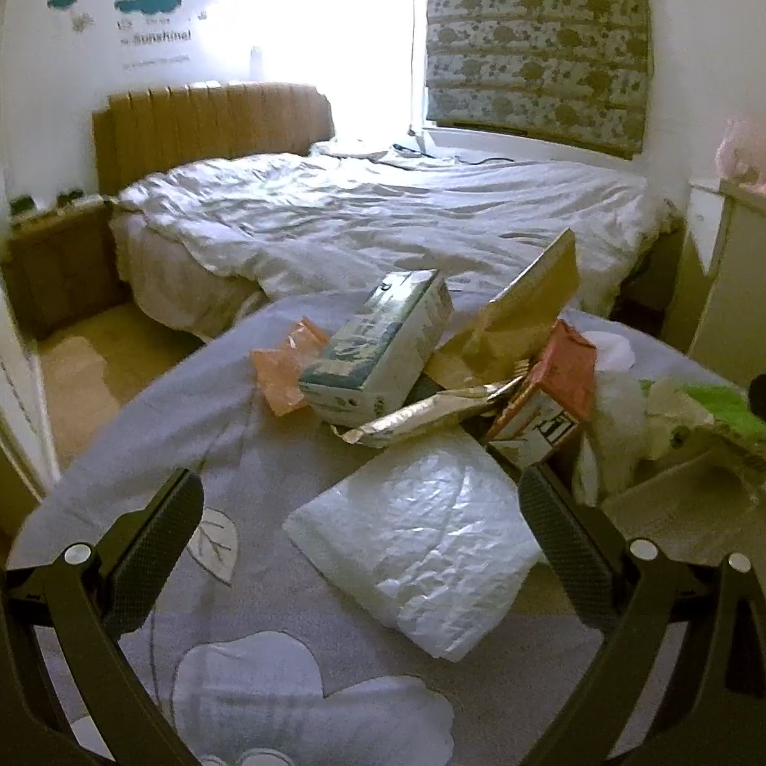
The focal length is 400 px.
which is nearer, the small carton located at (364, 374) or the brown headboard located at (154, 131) the small carton
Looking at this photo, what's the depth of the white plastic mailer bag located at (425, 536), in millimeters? 161 mm
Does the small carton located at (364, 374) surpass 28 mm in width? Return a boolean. true
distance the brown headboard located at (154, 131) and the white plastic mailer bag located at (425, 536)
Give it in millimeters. 2294 mm
